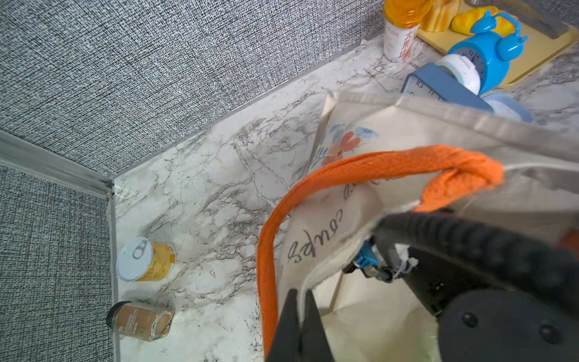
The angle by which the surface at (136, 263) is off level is 2 degrees.
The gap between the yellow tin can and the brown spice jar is 33 millimeters.
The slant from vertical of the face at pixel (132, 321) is 86 degrees.
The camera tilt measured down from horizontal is 64 degrees.
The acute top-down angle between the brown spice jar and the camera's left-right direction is 9 degrees.
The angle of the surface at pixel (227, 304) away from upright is 90 degrees.
